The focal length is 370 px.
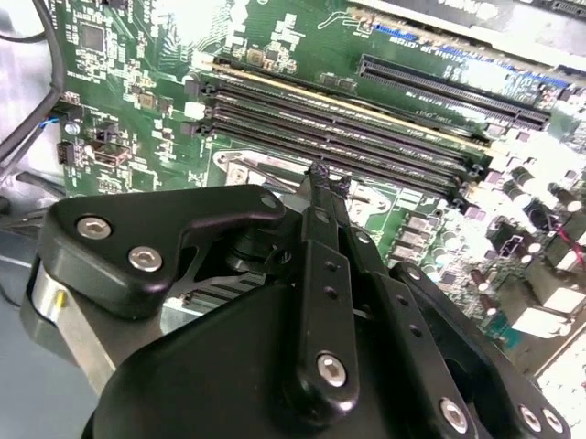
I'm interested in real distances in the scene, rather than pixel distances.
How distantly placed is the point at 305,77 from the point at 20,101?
0.576ft

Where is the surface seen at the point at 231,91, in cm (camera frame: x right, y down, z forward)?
(-3.0, -6.3, 18.1)

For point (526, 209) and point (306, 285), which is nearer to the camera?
point (306, 285)

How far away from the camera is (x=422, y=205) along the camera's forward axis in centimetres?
20.4

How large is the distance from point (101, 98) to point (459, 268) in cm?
22.9

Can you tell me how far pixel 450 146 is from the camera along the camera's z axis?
183mm

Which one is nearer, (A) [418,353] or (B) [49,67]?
(A) [418,353]

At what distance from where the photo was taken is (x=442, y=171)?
18.7 cm

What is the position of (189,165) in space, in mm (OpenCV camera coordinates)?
(-58, -30, 209)

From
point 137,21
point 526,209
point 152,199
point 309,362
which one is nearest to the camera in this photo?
point 309,362

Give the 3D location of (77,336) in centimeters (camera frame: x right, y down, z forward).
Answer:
(-4.1, 2.3, 6.9)

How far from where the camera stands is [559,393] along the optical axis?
0.192 meters

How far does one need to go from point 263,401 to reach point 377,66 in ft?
0.481

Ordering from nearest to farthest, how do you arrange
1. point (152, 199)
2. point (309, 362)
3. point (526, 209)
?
point (309, 362) → point (152, 199) → point (526, 209)

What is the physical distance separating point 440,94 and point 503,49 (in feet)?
0.213

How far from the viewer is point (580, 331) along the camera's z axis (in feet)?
0.621

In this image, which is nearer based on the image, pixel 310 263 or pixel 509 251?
pixel 310 263

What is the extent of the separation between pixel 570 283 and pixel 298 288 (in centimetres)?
18.2

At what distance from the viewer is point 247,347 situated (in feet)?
0.224

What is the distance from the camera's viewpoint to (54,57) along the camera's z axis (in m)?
0.179

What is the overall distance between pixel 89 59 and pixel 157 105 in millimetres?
40

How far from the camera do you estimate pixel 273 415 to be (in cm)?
5.9

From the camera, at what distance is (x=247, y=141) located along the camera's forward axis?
19.3cm
